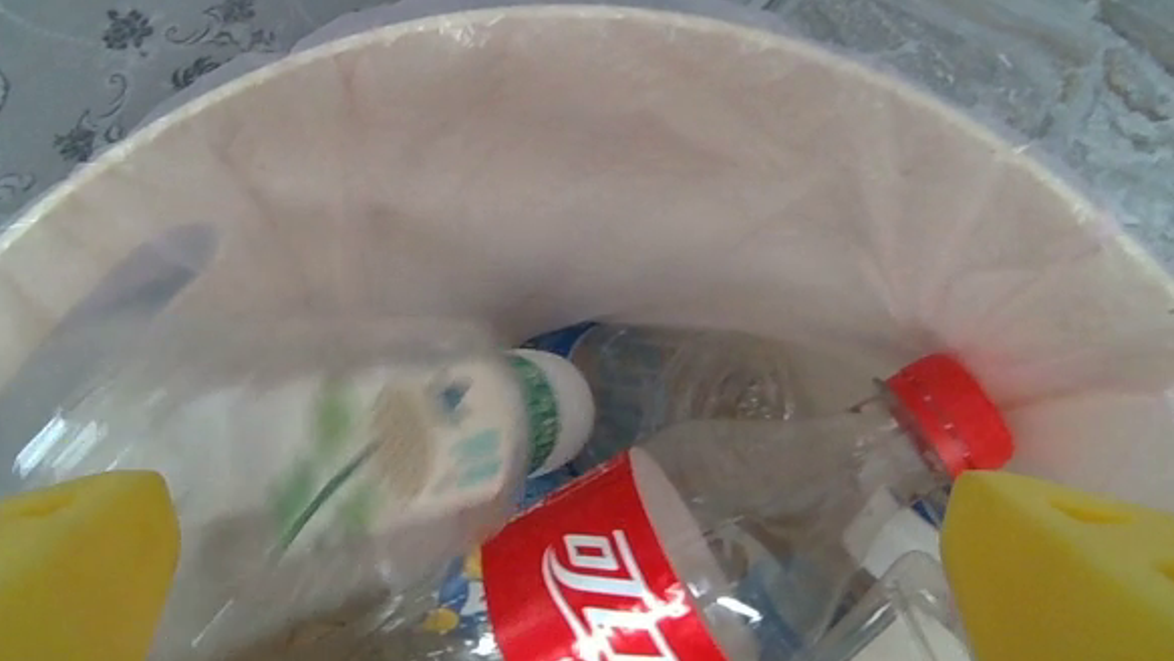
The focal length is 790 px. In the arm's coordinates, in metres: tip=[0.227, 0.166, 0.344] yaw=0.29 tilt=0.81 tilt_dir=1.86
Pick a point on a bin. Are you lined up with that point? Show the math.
Bin: pixel (496, 37)
Spot straight below the gripper: (557, 520)
Error right in the image ≈ -0.012 m
Error up in the image ≈ 0.090 m
Image right, in the arm's axes = (cos(yaw), sin(yaw)) = (cos(0.29), sin(0.29)) = (0.958, 0.286)
Image up, in the arm's axes = (-sin(yaw), cos(yaw)) = (-0.286, 0.958)
Move = error right · image right + error up · image up = -0.012 · (0.958, 0.286) + 0.090 · (-0.286, 0.958) = (-0.037, 0.083) m
Goal = tip + move = (0.227, 0.166) + (-0.037, 0.083) = (0.190, 0.249) m
Distance to move = √((-0.037)² + 0.083²) = 0.091 m
Lined up (within 0.02 m)? 0.091 ≥ 0.02, so no
